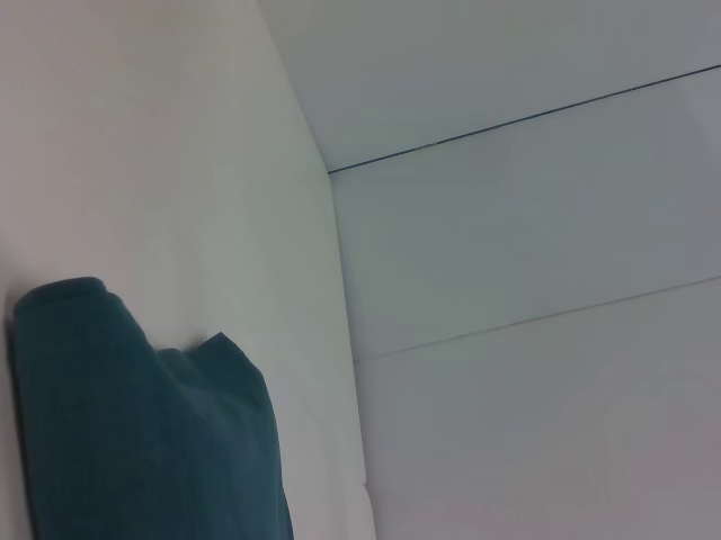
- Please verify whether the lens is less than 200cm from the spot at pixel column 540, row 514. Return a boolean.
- true
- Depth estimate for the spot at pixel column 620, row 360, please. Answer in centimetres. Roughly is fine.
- 90cm
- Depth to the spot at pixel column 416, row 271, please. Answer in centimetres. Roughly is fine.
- 107cm
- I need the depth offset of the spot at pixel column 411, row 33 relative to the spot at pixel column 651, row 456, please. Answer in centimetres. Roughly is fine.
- 18cm
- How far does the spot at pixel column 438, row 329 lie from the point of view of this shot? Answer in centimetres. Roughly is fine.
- 100cm
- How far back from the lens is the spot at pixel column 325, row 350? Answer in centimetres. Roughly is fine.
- 84cm
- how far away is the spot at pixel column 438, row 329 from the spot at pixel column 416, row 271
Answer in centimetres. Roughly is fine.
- 11cm
